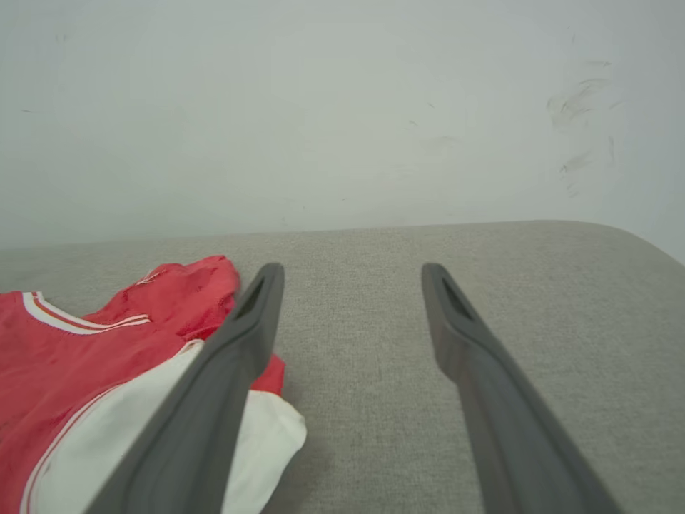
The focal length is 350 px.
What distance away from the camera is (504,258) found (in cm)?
34.6

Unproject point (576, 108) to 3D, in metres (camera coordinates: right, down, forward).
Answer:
(0.350, -0.222, 0.500)

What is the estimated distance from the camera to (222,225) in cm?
61.7

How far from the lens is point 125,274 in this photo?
36.4 cm

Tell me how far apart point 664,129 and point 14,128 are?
102.8cm

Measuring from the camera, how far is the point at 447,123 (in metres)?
0.520

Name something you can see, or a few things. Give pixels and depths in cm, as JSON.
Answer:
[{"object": "pale wall", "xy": [322, 107], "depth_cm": 51.5}, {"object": "garment", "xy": [23, 357], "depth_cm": 23.8}]

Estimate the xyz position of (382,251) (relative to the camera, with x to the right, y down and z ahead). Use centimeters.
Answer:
(4.3, -0.6, 37.0)

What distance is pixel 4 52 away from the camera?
0.490 metres

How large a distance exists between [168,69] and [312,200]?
0.281m

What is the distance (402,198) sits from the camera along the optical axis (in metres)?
0.582

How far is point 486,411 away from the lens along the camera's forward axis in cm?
6.7

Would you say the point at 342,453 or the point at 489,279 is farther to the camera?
the point at 489,279

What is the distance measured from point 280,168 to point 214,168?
109 millimetres

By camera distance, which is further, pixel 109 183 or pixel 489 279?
pixel 109 183

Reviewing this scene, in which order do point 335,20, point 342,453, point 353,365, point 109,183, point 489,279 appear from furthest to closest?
point 109,183, point 335,20, point 489,279, point 353,365, point 342,453

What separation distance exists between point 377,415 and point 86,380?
0.564 ft

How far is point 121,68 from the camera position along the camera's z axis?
49.7 centimetres
